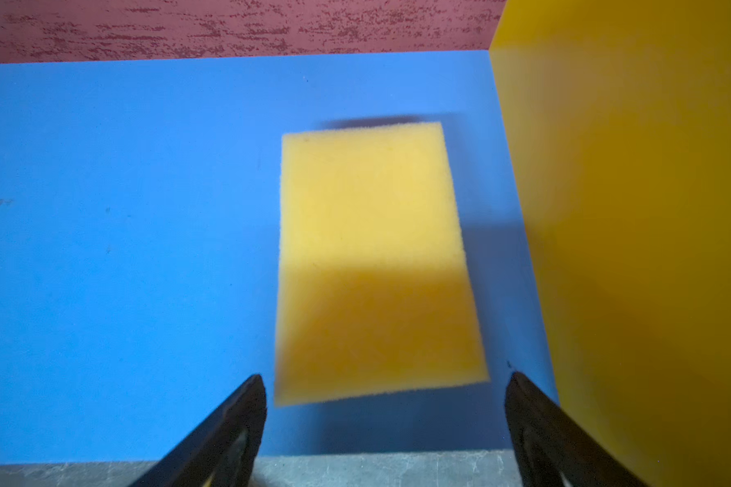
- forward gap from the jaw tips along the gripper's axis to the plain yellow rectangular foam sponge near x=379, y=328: 0.9 cm
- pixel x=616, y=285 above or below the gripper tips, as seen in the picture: above
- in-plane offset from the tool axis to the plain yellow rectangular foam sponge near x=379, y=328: 0.1 cm to the left, 1.9 cm up
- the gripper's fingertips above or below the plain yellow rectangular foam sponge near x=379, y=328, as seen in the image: below
